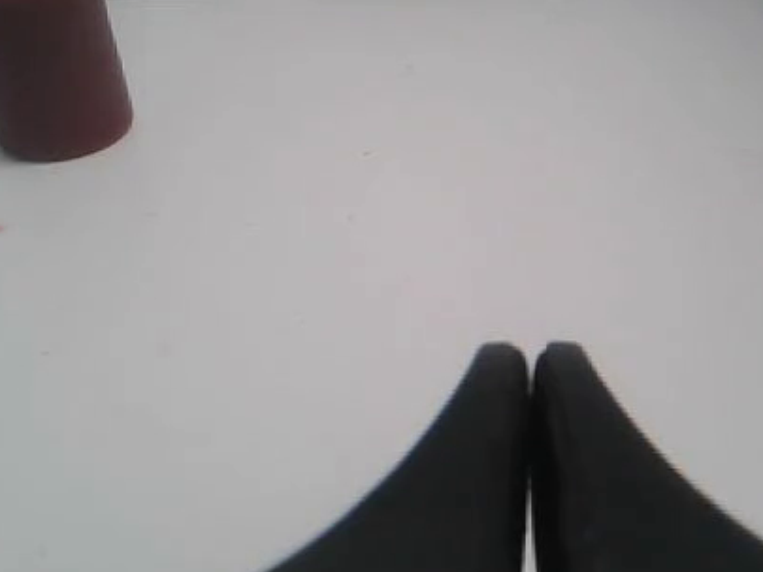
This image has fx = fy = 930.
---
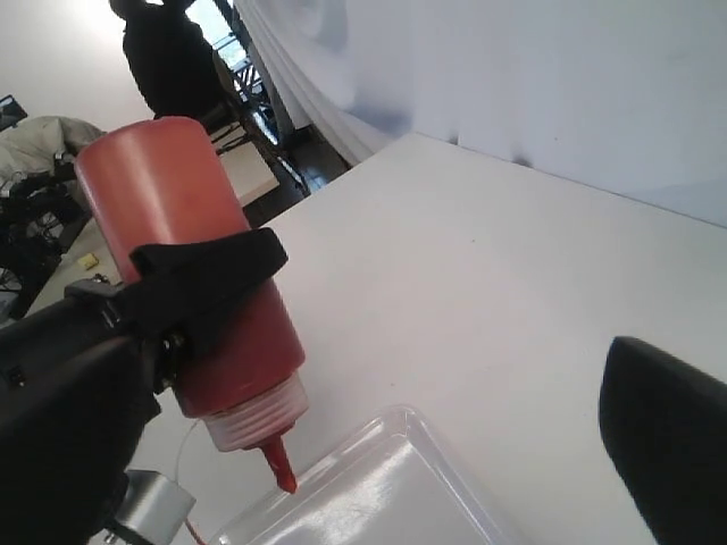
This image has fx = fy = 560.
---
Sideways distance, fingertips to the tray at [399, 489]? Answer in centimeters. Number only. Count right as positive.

+2.5

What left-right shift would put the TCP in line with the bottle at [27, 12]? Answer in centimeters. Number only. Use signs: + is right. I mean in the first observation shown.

-23.6

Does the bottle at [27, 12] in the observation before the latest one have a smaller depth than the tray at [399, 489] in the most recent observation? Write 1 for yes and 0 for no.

0

